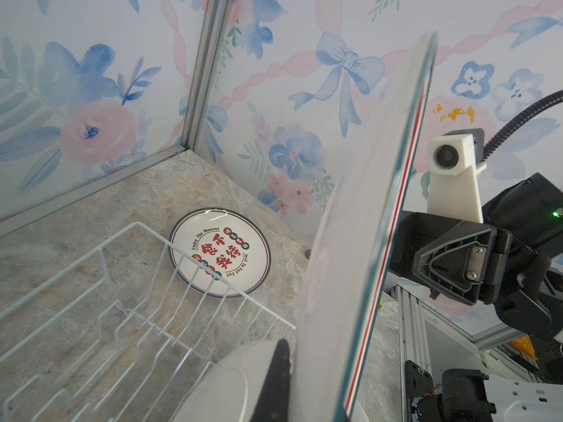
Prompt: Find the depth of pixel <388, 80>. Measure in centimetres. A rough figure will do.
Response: 46 centimetres

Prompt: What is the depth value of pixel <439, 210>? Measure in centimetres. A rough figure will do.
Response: 23 centimetres

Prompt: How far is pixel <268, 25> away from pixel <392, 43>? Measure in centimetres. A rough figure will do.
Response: 25 centimetres

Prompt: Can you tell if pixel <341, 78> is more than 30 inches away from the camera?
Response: Nope

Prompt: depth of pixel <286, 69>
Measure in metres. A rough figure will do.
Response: 0.53 metres

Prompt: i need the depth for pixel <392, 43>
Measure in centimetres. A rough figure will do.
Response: 43 centimetres

